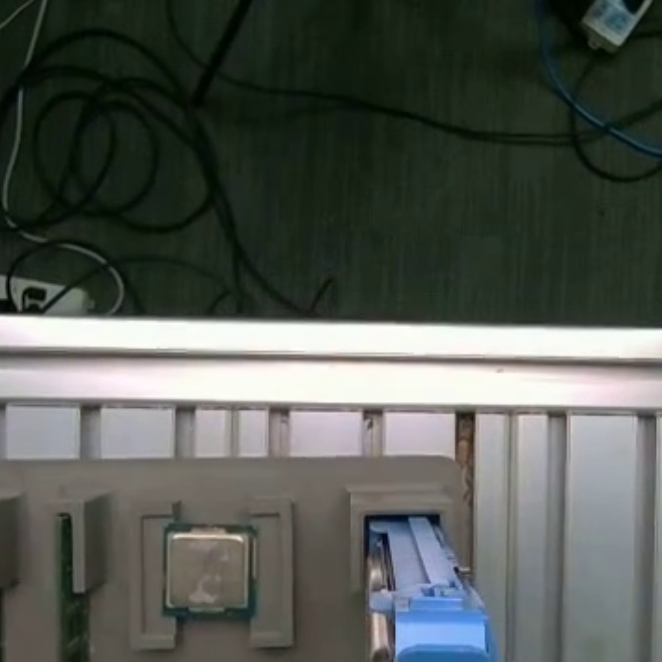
Q1. Scanning sideways across the image, starting from which edge, left or right, would the square silver processor chip at column 207, row 573 turn up later?
A1. Right

Q2. Would a robot be mistaken if it reported that the disk appears left of the square silver processor chip at column 207, row 573 in the camera image?
A2. Yes

Q3. If a cord tied at the lens exactly reached the disk, would it be too short for the square silver processor chip at column 207, row 573?
A3. Yes

Q4. Does the disk fall inside the right half of the frame?
A4. Yes

Q5. For an observer way out past the disk and the square silver processor chip at column 207, row 573, facing the camera, which would be the background object, the disk or the square silver processor chip at column 207, row 573?
A5. The disk

